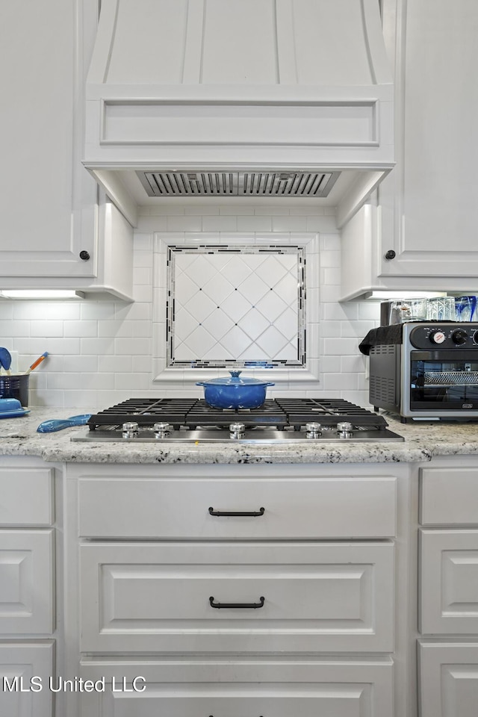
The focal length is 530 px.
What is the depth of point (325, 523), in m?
1.340
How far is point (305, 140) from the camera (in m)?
1.492
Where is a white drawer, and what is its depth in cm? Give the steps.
Location: (237, 496)
Opposite edges: (81, 507), (394, 507)
Size in pixels = 394 − 81 = 313 px
Actual size ≈ 79.5 cm
Distance from the camera = focal length × actual size / size in pixels = 530 × 79.5 / 313 = 134.6 cm
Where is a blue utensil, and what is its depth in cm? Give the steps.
Location: (63, 423)
Opposite edges: (36, 429), (90, 417)
Size in pixels = √((90 − 36)² + (429 − 417)²) = 55 px
Actual size ≈ 16.5 cm
Distance from the camera = focal length × actual size / size in pixels = 530 × 16.5 / 55 = 159.0 cm
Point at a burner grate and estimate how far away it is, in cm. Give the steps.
Location: (222, 418)
Opposite edges: (92, 416), (384, 418)
Size in pixels = √((384 − 92)² + (418 − 416)²) = 292 px
Actual size ≈ 86.4 cm
Distance from the camera = focal length × actual size / size in pixels = 530 × 86.4 / 292 = 156.8 cm
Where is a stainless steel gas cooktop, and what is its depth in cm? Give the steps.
Location: (237, 423)
Opposite edges: (72, 436), (401, 436)
Size in pixels = 401 − 72 = 329 px
Actual size ≈ 93.7 cm
Distance from the camera = focal length × actual size / size in pixels = 530 × 93.7 / 329 = 150.9 cm
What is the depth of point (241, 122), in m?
1.497
